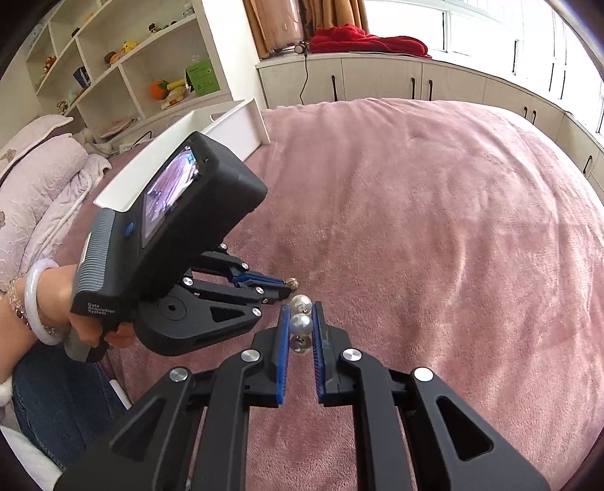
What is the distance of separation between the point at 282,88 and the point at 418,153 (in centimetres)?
81.5

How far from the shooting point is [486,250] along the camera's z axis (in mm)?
192

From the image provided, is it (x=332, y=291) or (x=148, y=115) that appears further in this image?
(x=148, y=115)

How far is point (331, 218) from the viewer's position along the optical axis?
263 millimetres

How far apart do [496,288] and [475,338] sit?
0.194 ft

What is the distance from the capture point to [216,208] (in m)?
0.09

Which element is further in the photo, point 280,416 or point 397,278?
point 397,278

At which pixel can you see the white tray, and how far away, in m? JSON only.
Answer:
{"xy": [241, 125], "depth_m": 0.344}

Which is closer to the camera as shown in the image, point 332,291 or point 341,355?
point 341,355

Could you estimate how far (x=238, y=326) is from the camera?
0.14 meters

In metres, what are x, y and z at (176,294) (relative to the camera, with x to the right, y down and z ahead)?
(-0.070, 0.024, 0.115)

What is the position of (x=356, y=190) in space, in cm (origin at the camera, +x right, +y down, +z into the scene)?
(6.9, -7.6, 27.9)

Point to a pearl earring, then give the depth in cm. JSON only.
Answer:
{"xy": [300, 323], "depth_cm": 11.8}

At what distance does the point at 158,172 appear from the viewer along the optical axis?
4.77 inches

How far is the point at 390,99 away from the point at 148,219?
1.909 ft

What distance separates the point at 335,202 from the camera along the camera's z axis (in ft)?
0.90

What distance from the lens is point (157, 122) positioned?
64.8 centimetres

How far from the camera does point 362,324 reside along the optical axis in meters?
0.19

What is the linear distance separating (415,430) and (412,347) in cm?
13.2
